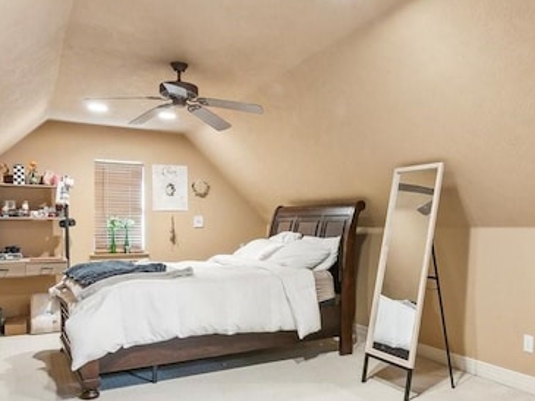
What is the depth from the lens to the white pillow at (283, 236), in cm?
523.8
